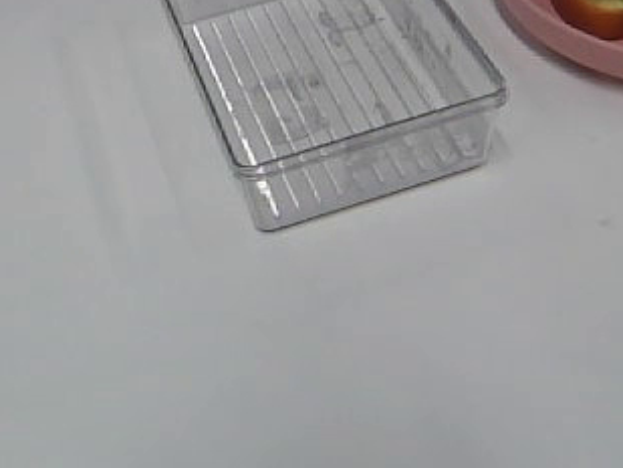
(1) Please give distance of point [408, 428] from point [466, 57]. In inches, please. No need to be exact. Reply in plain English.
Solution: Measured in 3D, the distance from point [408, 428] to point [466, 57] is 7 inches.
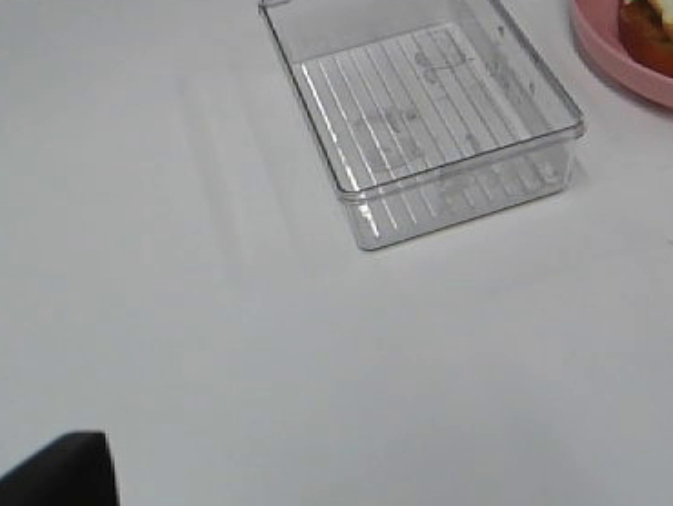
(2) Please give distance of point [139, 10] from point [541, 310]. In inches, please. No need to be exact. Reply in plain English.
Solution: Measured in 3D, the distance from point [139, 10] to point [541, 310] is 15 inches.
